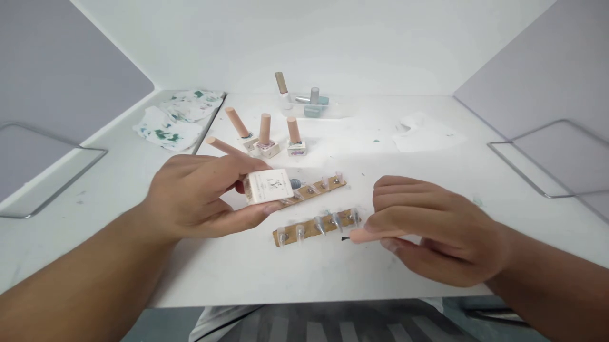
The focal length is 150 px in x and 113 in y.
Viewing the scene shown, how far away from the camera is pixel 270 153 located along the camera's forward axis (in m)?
0.25

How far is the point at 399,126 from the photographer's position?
0.32 meters

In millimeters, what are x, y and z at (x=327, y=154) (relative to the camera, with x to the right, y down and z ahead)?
(36, -38, 271)

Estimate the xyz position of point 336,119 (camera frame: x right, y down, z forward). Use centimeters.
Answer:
(6.2, -14.6, 32.8)

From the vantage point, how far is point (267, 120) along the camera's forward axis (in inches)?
7.74

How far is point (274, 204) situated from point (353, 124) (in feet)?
0.96

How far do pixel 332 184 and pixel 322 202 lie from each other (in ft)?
0.13

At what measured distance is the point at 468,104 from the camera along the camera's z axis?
0.35 meters

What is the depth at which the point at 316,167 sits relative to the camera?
0.831 ft

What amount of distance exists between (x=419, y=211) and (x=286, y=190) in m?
0.09

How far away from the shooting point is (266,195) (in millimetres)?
102

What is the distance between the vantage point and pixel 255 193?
0.10 meters

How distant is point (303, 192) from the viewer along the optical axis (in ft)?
0.71

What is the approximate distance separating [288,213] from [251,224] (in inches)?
4.33

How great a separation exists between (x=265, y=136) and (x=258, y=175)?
136 millimetres

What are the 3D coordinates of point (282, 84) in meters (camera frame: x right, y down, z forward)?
(-0.050, -0.223, 0.296)

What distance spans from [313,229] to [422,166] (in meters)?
0.23

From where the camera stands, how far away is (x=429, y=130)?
0.31 m
